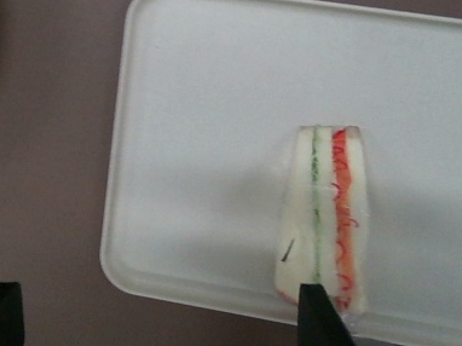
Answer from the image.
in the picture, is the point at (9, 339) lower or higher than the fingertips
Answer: Lower.
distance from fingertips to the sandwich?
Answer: Approximately 21cm.
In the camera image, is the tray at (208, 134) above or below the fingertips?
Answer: Above.
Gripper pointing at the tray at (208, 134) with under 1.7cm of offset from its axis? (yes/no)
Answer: No.
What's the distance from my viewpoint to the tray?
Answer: Approximately 39cm.
